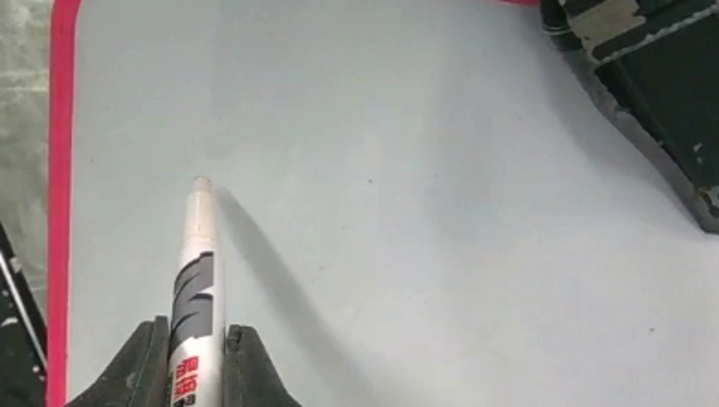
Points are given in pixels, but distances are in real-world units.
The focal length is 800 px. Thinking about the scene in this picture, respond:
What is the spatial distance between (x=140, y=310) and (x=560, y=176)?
108 millimetres

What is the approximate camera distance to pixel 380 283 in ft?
0.644

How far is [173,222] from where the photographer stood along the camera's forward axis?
7.47 inches

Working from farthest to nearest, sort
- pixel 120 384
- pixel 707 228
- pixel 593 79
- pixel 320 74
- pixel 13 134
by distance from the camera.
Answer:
1. pixel 13 134
2. pixel 707 228
3. pixel 320 74
4. pixel 593 79
5. pixel 120 384

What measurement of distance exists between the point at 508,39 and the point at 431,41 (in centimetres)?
1.6

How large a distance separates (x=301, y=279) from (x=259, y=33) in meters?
0.060

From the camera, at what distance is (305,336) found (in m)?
0.202

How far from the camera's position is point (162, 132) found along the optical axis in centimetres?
18.0

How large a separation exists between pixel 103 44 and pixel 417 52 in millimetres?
69

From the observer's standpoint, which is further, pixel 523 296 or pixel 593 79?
pixel 523 296

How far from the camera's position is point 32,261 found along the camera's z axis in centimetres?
35.3

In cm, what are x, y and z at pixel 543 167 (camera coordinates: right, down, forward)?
(4.0, -0.8, 18.7)

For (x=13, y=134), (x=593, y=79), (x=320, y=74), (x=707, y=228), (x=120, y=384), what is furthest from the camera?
(x=13, y=134)

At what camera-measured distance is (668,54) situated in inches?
6.11

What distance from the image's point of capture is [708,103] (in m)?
0.166

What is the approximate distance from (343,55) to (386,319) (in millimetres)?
67

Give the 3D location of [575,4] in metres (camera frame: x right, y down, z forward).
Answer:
(0.032, -0.030, 0.128)

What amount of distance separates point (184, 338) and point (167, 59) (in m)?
0.071

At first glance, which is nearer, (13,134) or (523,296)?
(523,296)

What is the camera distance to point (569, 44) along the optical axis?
14.5 cm

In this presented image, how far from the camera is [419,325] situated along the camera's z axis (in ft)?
0.664

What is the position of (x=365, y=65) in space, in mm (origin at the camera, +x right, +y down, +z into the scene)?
(1, -30, 176)

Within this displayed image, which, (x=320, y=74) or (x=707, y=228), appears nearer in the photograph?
(x=320, y=74)
